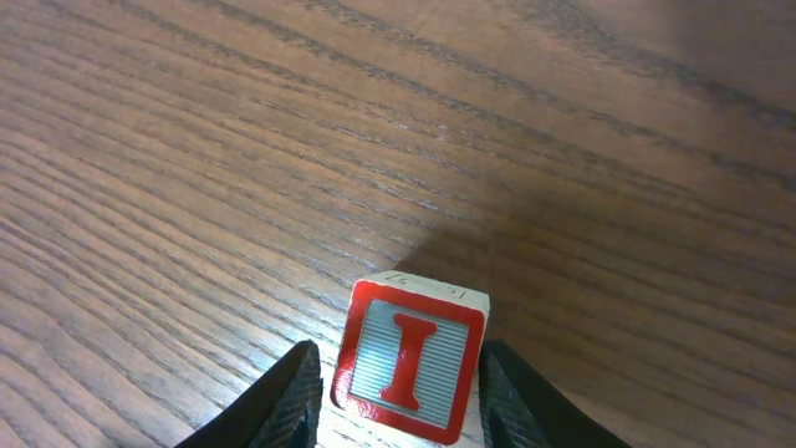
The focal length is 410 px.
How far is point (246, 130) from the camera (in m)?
0.132
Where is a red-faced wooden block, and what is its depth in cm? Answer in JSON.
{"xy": [413, 336], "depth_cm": 8.2}
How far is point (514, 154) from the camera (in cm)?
11.1
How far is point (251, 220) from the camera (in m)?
0.129
